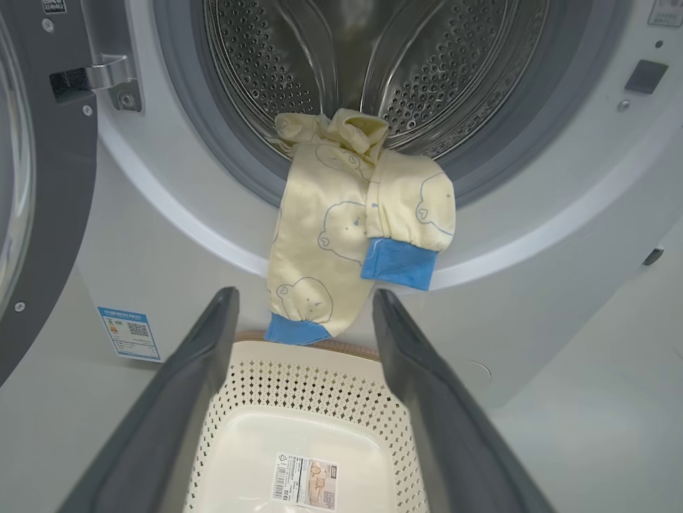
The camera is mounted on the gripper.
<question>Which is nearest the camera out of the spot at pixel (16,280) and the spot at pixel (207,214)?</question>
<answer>spot at pixel (16,280)</answer>
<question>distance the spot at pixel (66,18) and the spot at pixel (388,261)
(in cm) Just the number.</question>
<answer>30.0</answer>
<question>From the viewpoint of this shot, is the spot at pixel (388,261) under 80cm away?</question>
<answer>Yes</answer>
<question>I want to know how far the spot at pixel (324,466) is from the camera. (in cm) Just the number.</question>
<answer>42.9</answer>
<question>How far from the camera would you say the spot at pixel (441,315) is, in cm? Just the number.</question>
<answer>40.7</answer>
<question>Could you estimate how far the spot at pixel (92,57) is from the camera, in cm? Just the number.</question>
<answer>23.7</answer>
